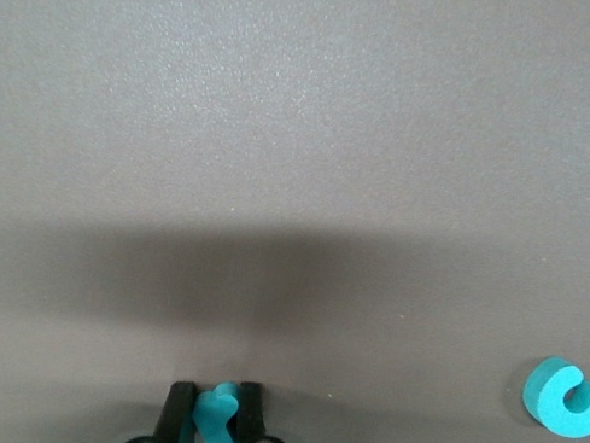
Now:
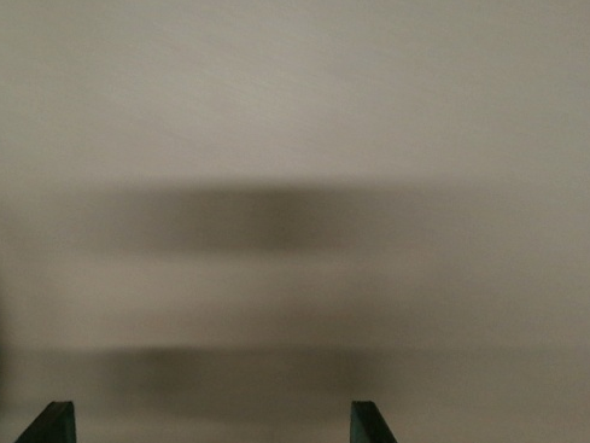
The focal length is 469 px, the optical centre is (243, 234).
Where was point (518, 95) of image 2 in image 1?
out of view
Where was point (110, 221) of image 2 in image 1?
out of view
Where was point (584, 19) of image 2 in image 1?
out of view
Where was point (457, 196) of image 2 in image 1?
out of view
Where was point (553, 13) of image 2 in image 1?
out of view
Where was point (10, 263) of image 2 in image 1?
out of view
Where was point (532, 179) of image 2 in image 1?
out of view
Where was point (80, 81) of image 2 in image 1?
out of view
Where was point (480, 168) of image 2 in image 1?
out of view
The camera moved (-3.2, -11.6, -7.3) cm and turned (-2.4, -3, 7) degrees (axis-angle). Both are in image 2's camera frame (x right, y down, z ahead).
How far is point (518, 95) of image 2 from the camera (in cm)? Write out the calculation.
Same point in image 1: out of view, so can't triangulate
Depth by eye ~ 18.6 cm
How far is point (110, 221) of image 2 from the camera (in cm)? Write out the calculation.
Same point in image 1: out of view, so can't triangulate
Depth by eye ~ 20.2 cm
